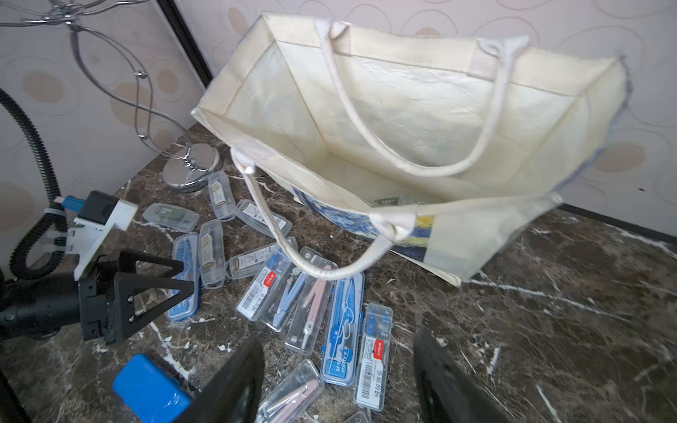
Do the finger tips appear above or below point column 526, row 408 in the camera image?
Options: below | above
above
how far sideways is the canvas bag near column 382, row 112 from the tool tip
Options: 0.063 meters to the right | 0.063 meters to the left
0.063 meters to the right
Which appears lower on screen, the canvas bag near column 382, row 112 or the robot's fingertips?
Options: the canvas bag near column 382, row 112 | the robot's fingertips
the robot's fingertips
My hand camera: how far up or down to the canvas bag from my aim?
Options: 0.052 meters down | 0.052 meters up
0.052 meters up
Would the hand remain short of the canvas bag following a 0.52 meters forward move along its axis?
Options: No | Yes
No
